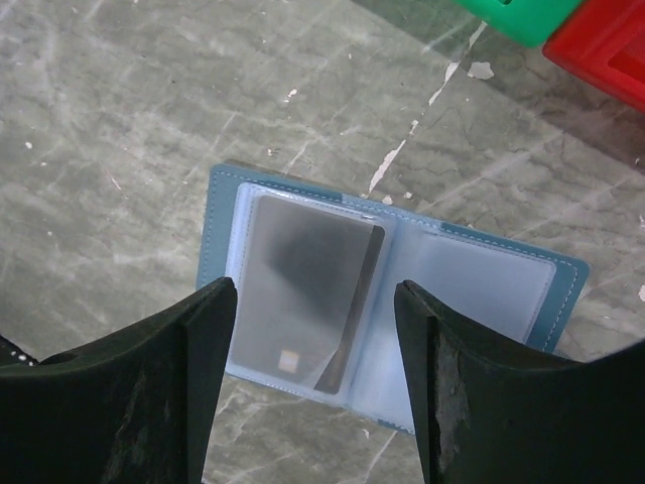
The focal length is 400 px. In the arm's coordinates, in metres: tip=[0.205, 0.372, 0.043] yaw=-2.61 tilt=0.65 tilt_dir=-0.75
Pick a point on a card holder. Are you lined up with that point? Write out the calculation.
Card holder: at (316, 257)
Spot straight below the gripper: (336, 260)
Error right in the picture ≈ -0.009 m
Error up in the picture ≈ 0.001 m
Picture right, in the arm's axes = (cos(yaw), sin(yaw)) = (cos(-2.61), sin(-2.61)) = (-0.862, -0.507)
Picture up, in the arm's axes = (-sin(yaw), cos(yaw)) = (0.507, -0.862)
Move = error right · picture right + error up · picture up = -0.009 · (-0.862, -0.507) + 0.001 · (0.507, -0.862) = (0.008, 0.004) m
New position = tip + move = (0.205, 0.372) + (0.008, 0.004) = (0.213, 0.376) m
Distance to move = √(0.008² + 0.004²) = 0.009 m
Lined up (within 0.02 m)? 0.009 < 0.02, so yes
